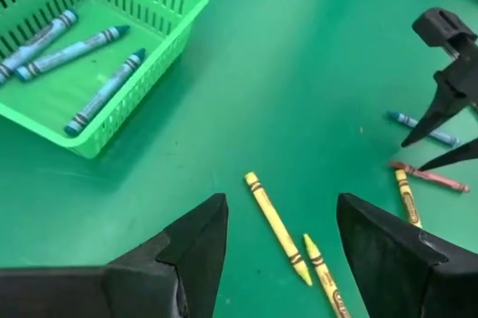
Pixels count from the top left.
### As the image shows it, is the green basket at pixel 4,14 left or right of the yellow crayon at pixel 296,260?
left

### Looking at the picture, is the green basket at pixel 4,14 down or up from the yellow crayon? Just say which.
up

